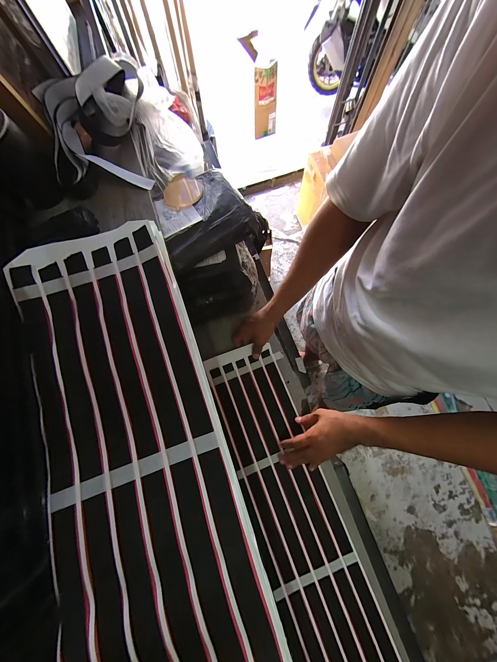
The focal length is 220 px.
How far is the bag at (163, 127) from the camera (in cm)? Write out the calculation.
Edge pixels: (140, 67), (188, 176)
Actual size: about 25.6 cm
Apparent size = sqrt((188 - 140)^2 + (176 - 67)^2) = 119 px
Distance from the camera = focal length * actual size / apparent size = 220 * 25.6 / 119 = 47.3 cm
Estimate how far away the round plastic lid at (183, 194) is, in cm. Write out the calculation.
Edge pixels: (163, 192), (203, 192)
Actual size: about 7.6 cm
Apparent size = 203 - 163 = 40 px
Distance from the camera = focal length * actual size / apparent size = 220 * 7.6 / 40 = 41.8 cm
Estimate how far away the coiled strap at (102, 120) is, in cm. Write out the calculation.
Edge pixels: (124, 59), (124, 180)
Actual size: about 20.6 cm
Apparent size = 180 - 59 = 121 px
Distance from the camera = focal length * actual size / apparent size = 220 * 20.6 / 121 = 37.5 cm
